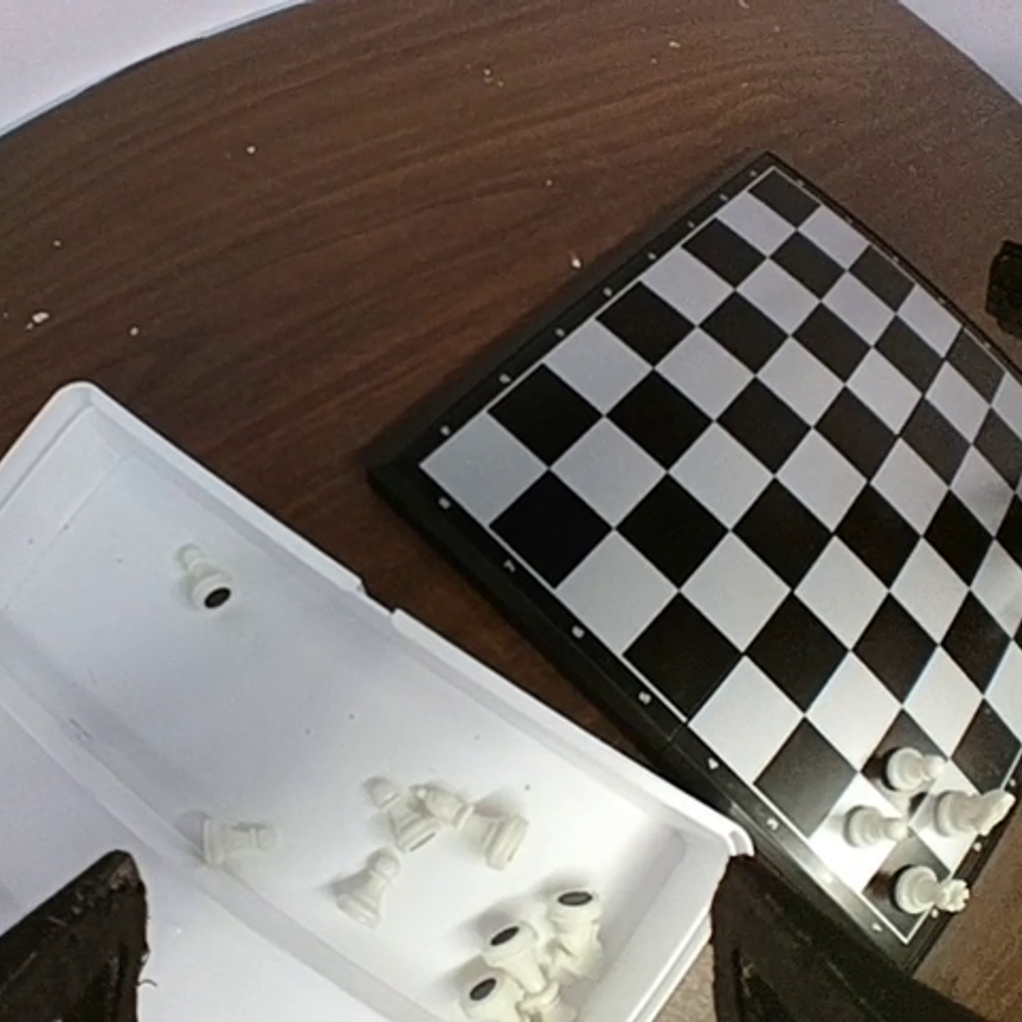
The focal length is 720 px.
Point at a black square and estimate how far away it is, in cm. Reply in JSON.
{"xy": [548, 526], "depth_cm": 24.5}
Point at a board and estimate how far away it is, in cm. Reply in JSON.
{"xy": [748, 477], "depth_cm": 25.1}
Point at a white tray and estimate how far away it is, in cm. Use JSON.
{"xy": [43, 714], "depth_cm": 23.0}
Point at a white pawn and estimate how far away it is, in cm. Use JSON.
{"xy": [358, 899], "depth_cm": 21.1}
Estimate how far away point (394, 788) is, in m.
0.23
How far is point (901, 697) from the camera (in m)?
0.22
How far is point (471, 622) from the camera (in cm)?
25.1
